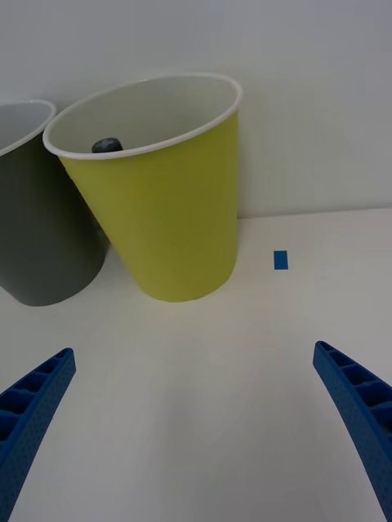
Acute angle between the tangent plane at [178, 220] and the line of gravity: 8 deg
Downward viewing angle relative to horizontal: 44 deg
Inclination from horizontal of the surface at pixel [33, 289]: 84 deg
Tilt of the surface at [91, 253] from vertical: 4 deg
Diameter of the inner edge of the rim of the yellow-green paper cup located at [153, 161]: 8 inches
